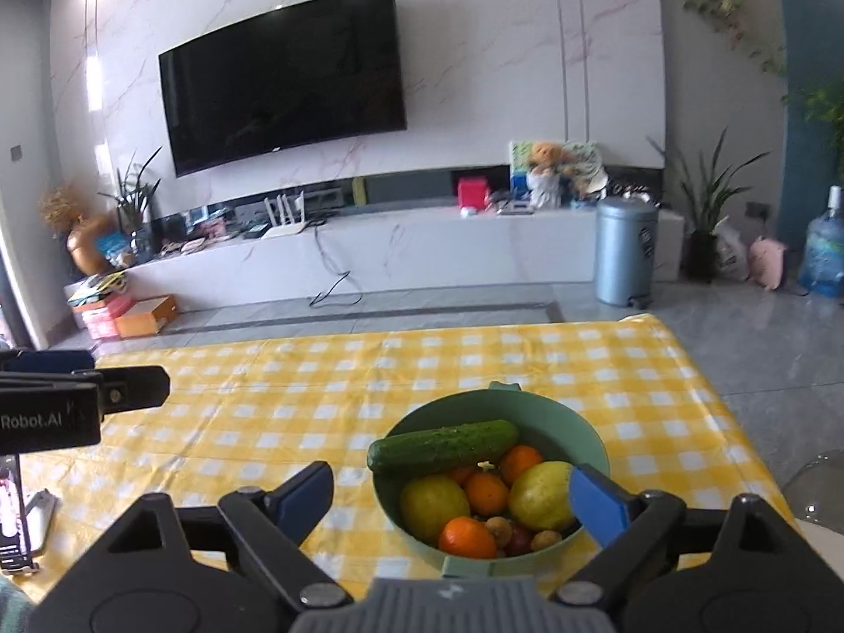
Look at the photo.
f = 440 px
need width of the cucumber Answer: 3.6 cm
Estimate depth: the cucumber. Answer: 35.6 cm
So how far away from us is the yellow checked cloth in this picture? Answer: 56.5 cm
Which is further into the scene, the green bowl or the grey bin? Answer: the grey bin
